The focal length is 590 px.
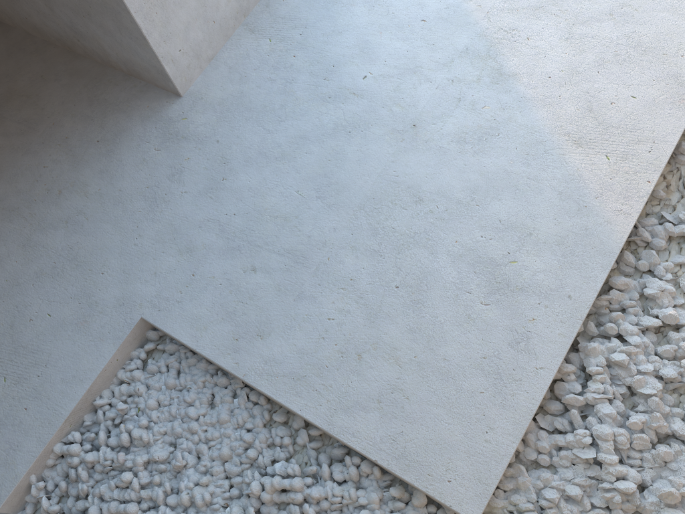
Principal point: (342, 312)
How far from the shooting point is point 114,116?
2275 mm

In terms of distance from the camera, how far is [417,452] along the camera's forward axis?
1.58 m

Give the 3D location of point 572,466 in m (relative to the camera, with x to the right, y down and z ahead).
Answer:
(0.62, 0.41, 1.59)

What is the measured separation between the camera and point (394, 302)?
5.79 feet

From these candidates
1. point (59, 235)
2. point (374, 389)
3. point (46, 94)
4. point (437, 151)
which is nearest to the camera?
point (374, 389)

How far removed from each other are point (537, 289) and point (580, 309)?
13cm

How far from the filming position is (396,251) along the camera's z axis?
183cm

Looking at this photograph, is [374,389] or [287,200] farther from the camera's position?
[287,200]

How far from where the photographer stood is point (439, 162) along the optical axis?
1.92 metres

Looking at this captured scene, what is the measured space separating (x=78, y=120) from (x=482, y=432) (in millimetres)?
1907

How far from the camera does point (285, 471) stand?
5.56 ft

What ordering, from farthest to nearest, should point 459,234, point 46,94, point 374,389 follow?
point 46,94 > point 459,234 > point 374,389

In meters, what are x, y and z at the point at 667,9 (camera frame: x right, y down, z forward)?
(1.09, -1.02, 1.98)

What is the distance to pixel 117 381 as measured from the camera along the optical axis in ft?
6.36

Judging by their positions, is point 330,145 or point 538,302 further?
point 330,145

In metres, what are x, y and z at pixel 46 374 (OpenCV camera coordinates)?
(-0.95, 0.20, 1.89)

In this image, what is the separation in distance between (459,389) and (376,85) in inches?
44.7

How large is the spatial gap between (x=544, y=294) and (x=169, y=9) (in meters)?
1.56

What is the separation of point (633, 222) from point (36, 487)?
1950 mm

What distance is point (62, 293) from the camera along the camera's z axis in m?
2.00

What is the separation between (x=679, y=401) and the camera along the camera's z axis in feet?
5.30

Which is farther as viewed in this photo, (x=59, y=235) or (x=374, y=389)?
(x=59, y=235)

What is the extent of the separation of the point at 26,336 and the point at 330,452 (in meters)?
1.09
